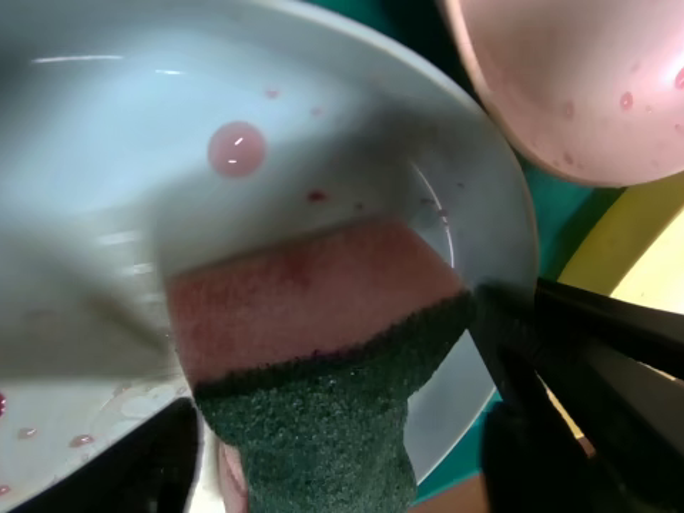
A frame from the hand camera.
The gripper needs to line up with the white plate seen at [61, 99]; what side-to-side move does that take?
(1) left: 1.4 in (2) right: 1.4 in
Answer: 1
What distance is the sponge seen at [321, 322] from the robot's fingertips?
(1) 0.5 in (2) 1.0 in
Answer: 2
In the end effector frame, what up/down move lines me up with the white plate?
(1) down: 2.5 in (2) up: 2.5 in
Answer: 2
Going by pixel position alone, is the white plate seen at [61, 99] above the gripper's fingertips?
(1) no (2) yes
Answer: 2
